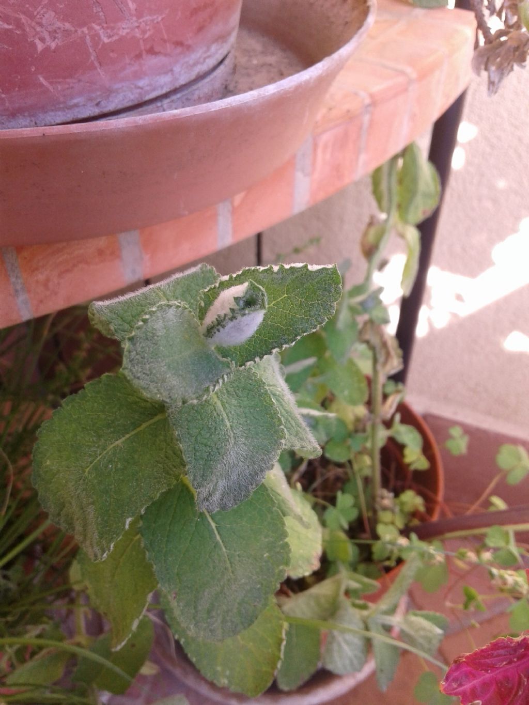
What depth does the camera see the green stem at x=375, y=432 at? (in meters)
0.823 metres from the camera.
How wide is the green stem at x=375, y=432, so I know how far to open the claw? (in meters)
Maybe 0.007 metres.
